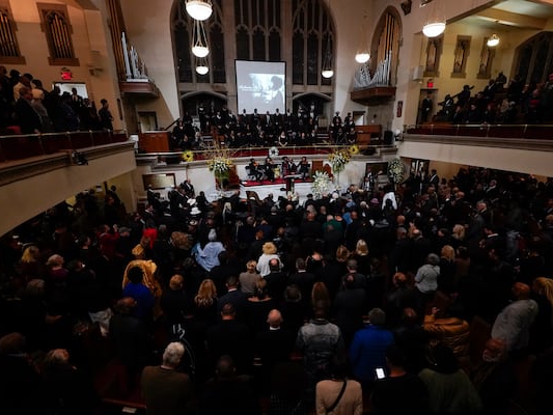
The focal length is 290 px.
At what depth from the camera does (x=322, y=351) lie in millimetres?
2694

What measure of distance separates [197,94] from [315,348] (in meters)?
15.4

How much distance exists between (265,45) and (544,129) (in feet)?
41.9

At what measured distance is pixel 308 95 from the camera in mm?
16971

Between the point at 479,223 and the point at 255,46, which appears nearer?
the point at 479,223

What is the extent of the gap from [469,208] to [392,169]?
20.2 feet

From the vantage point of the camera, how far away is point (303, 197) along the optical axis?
38.5 ft

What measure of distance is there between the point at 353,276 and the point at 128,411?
9.15 ft

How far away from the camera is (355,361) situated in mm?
2830

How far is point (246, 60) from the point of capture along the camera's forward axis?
15.1m

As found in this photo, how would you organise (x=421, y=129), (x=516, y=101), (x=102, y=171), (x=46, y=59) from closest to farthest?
(x=102, y=171), (x=516, y=101), (x=46, y=59), (x=421, y=129)

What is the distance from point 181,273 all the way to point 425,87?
550 inches

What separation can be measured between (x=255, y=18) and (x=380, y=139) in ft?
29.3

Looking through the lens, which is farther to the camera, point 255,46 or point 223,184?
point 255,46

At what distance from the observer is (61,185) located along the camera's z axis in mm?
5127

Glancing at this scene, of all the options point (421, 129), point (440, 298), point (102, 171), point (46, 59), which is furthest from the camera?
point (421, 129)

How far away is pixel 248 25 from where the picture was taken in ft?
48.9

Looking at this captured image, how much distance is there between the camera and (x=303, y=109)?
587 inches

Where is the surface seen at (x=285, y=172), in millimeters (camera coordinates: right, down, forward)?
(398, -1445, 11985)

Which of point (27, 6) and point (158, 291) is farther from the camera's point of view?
point (27, 6)

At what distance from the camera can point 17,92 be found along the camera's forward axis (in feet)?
15.6

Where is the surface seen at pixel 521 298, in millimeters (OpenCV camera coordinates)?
(2640, 977, 3059)

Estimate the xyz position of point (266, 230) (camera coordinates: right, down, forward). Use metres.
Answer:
(-0.19, 0.43, 5.35)
